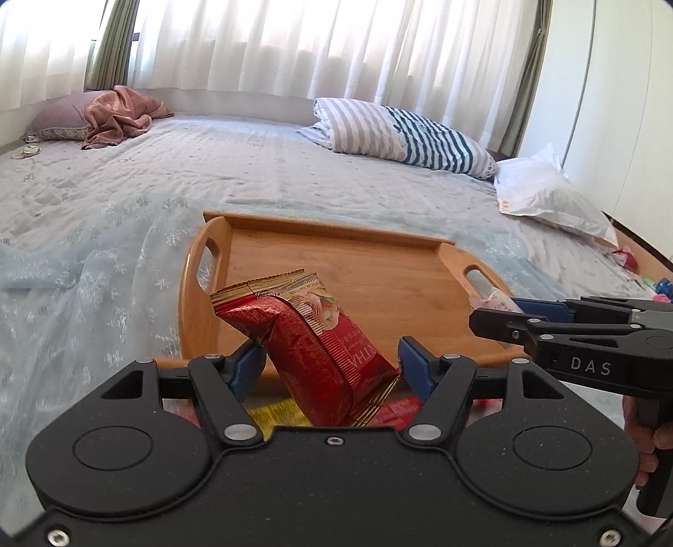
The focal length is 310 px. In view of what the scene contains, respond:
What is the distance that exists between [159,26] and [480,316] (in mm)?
1746

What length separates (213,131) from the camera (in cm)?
99.3

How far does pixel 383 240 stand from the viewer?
17.59 inches

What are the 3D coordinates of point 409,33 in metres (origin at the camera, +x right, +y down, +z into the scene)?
(0.393, -1.223, 1.293)

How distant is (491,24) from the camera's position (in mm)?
1276

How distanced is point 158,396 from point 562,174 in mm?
1410

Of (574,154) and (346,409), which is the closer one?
(346,409)

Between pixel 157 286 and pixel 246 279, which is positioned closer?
pixel 157 286

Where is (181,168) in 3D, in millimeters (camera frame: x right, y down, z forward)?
(-328, -207, 592)

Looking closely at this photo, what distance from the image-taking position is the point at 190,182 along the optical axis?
52.6cm

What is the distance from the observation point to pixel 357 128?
1.085 meters

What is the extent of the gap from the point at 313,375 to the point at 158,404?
0.212ft

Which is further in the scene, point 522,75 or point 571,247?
point 522,75

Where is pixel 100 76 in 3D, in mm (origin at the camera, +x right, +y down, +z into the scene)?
(-1058, -848, 915)

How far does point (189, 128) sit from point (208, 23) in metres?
0.684

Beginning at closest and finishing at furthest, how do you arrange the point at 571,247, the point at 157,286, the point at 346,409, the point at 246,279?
the point at 346,409
the point at 157,286
the point at 246,279
the point at 571,247

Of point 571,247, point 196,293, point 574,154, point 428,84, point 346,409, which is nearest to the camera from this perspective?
point 346,409

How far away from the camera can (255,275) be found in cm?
31.7

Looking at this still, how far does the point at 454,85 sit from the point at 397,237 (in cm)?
153.7

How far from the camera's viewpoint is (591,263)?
2.401 feet

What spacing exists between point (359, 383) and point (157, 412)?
79 millimetres

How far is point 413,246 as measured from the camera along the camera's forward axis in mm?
462

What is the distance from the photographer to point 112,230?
0.949 ft
